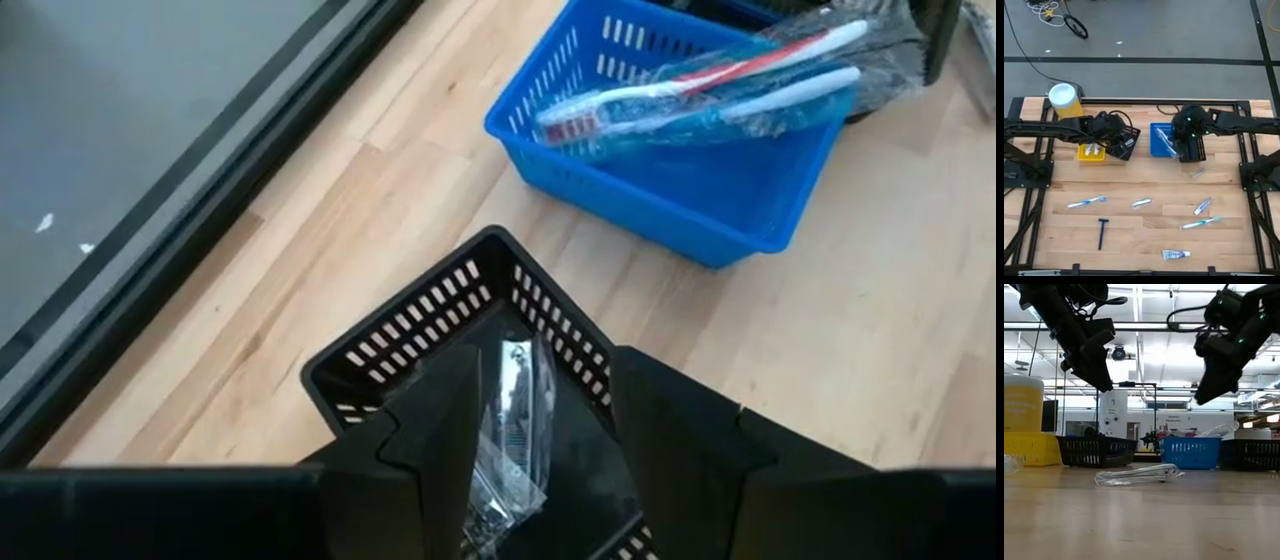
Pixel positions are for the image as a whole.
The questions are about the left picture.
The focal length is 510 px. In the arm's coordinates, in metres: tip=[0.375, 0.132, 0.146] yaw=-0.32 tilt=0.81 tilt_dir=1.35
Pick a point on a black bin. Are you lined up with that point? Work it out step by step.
Black bin: pixel (421, 336)
Going straight down, the gripper lands at: (554, 460)
Gap right in the picture ≈ -0.064 m
Gap up in the picture ≈ 0.057 m
Picture right, in the arm's axes = (cos(yaw), sin(yaw)) = (cos(-0.32), sin(-0.32)) = (0.949, -0.315)
Picture up, in the arm's axes = (-sin(yaw), cos(yaw)) = (0.315, 0.949)
Move = gap right × picture right + gap up × picture up = -0.064 × (0.949, -0.315) + 0.057 × (0.315, 0.949) = (-0.043, 0.074) m
Goal = tip + move = (0.375, 0.132) + (-0.043, 0.074) = (0.332, 0.206) m
Length of the move = √((-0.043)² + 0.074²) = 0.086 m
Lined up (within 0.02 m)? 0.086 ≥ 0.02, so no
